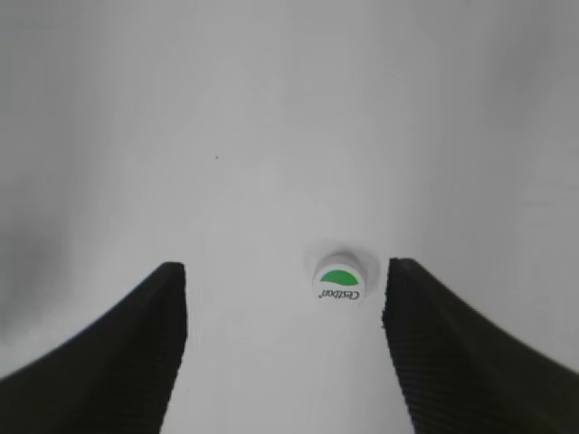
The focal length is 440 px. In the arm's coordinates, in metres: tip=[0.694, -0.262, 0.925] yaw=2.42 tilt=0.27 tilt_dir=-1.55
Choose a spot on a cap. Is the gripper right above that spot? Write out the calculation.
Cap: at (339, 279)
Where the gripper would land: (327, 192)
Error right in the image ~ 0.009 m
Error up in the image ~ -0.049 m
Image right, in the arm's axes = (cos(yaw), sin(yaw)) = (cos(2.42), sin(2.42)) = (-0.751, 0.661)
Image up, in the arm's axes = (-sin(yaw), cos(yaw)) = (-0.661, -0.751)
Move = error right * image right + error up * image up = 0.009 * (-0.751, 0.661) + (-0.049) * (-0.661, -0.751) = (0.026, 0.043) m
Target = tip + move = (0.694, -0.262) + (0.026, 0.043) = (0.720, -0.219) m
Distance to move = sqrt(0.026**2 + 0.043**2) = 0.050 m
Lined up (within 0.02 m)? 0.050 >= 0.02, so no
